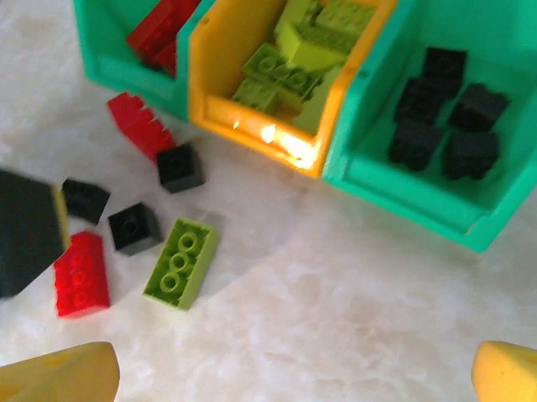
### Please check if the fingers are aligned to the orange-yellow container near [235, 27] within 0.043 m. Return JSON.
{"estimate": false}

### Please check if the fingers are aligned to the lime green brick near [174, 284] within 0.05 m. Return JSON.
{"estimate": false}

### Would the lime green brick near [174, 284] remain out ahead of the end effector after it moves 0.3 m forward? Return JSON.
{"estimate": false}

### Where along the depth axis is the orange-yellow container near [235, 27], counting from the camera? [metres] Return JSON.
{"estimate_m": 0.279}

